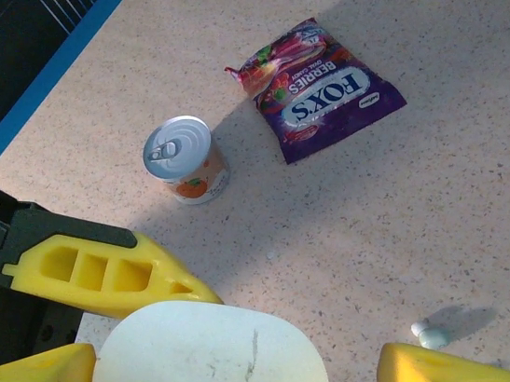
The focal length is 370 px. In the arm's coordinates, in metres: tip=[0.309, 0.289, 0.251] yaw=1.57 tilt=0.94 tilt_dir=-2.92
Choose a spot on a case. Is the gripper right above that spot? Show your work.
Case: at (212, 373)
Spot straight below the gripper: (238, 362)
Gap right in the picture ≈ -0.005 m
Gap up in the picture ≈ -0.002 m
Picture right, in the arm's axes = (cos(yaw), sin(yaw)) = (cos(1.57), sin(1.57)) = (0.001, 1.000)
Picture up, in the arm's axes = (-sin(yaw), cos(yaw)) = (-1.000, 0.001)
Move = gap right × picture right + gap up × picture up = -0.005 × (0.001, 1.000) + (-0.002) × (-1.000, 0.001) = (0.002, -0.005) m
Target = tip + move = (0.309, 0.289) + (0.002, -0.005) = (0.311, 0.284) m
Length of the move = √(0.002² + (-0.005)²) = 0.005 m
Lined up (within 0.02 m)? 0.005 < 0.02, so yes
